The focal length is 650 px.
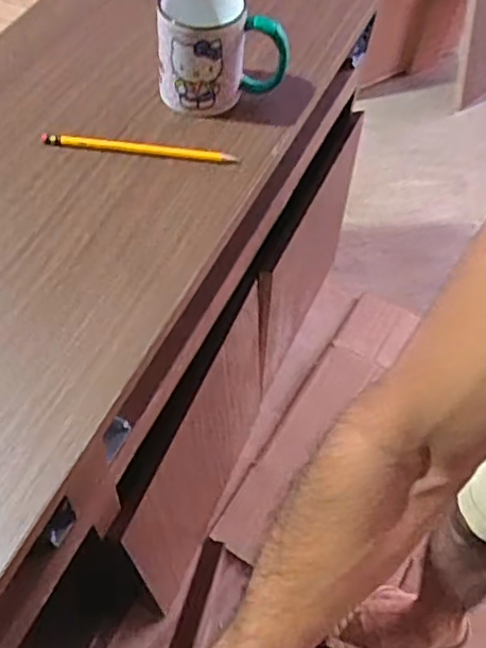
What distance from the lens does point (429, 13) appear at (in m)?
1.858

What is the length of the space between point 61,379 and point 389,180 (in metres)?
1.398

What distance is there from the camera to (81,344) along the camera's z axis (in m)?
0.482

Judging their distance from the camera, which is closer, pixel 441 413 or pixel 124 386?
pixel 441 413

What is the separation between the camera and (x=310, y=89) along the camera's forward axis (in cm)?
66.4

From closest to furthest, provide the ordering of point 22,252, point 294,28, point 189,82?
1. point 22,252
2. point 189,82
3. point 294,28

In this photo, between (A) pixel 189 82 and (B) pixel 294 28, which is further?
(B) pixel 294 28

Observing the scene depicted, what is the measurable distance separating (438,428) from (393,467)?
0.154ft

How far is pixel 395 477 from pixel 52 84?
50.1 centimetres

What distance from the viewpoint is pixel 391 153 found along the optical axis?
5.697 ft

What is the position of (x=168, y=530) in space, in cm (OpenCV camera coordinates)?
(-11.9, 32.3, 101.5)

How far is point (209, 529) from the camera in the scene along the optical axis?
3.520 ft

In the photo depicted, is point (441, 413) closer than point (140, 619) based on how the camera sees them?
Yes

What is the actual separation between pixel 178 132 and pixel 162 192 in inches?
3.08

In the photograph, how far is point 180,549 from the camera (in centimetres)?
102.4

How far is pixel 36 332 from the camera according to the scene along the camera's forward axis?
0.480 meters

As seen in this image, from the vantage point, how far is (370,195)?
65.34 inches

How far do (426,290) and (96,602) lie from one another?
1.085m

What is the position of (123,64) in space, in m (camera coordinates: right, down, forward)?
(-0.127, -0.274, 0.665)

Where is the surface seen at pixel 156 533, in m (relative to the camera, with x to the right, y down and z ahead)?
(-0.136, 0.325, 1.004)

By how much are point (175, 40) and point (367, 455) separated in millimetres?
396

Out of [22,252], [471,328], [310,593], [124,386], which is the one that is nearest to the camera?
[471,328]

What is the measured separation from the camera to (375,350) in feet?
4.193
